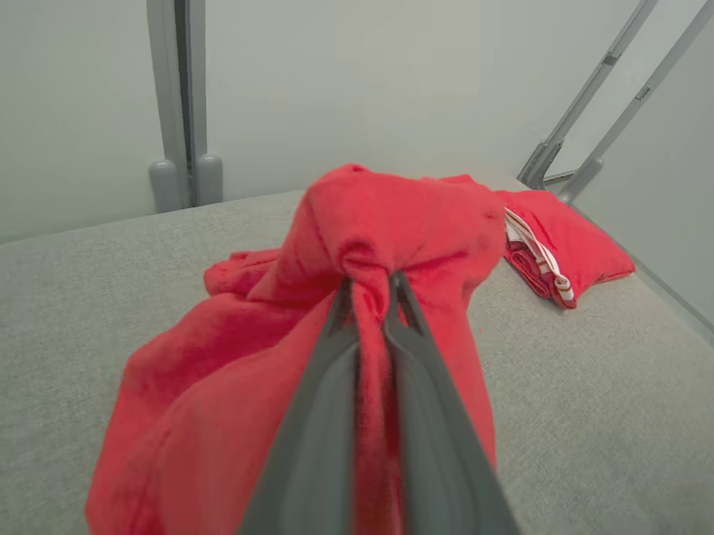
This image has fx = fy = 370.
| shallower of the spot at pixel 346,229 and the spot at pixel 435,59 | The spot at pixel 346,229 |
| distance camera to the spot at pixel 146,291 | 27.2 cm |
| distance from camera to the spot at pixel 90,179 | 51.6 cm |
